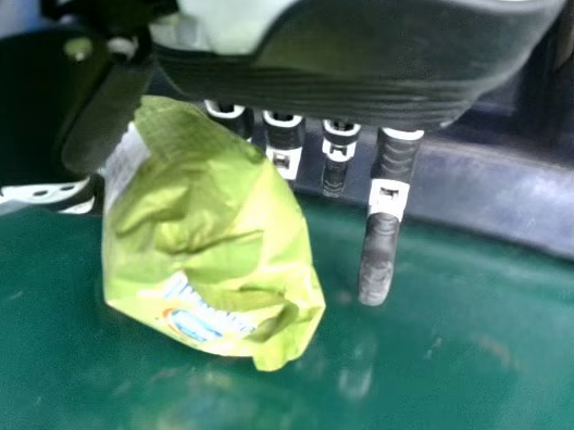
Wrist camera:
Determine whether the point at x=448, y=340 is positioned at a distance of less than 10 in from the camera. Yes.
Tell me how far into the scene the point at x=350, y=197 sits, measured from the camera. Give it in inches. No need to be exact. Roughly 8 in.
The point at x=412, y=340 is it farther from camera than the point at x=314, y=405? Yes.
